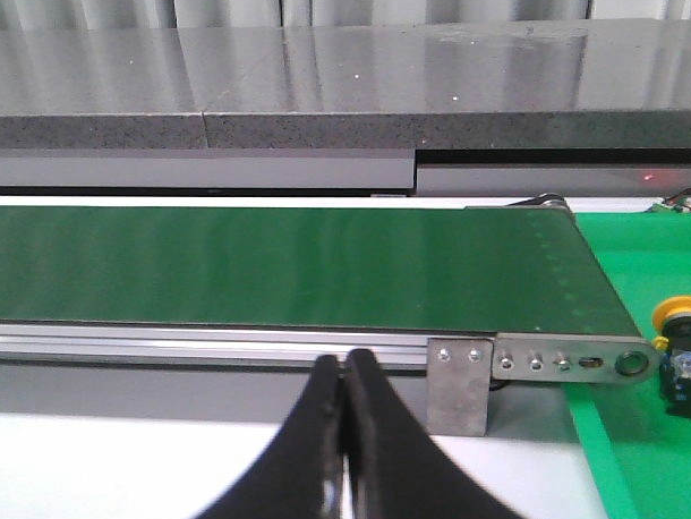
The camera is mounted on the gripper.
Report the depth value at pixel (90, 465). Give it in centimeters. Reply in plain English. Estimated at 32.3 cm.
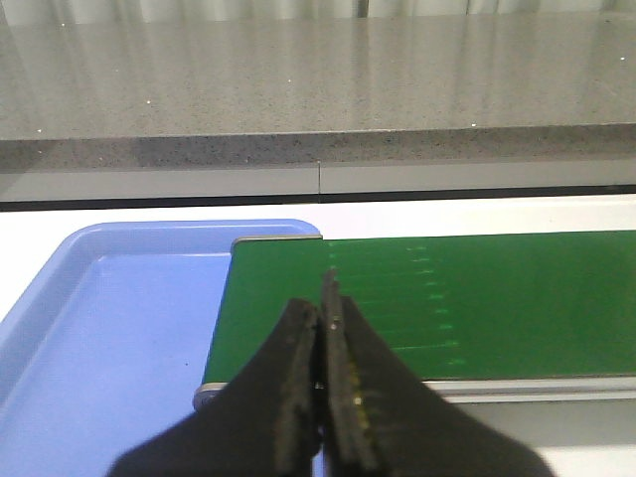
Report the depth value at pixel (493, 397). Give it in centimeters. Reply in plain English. Estimated at 30.5 cm.
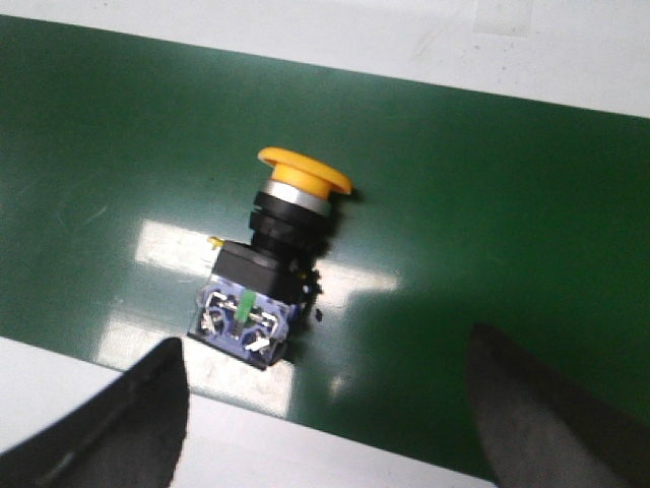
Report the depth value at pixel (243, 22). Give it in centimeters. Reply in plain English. Estimated at 22.7 cm.
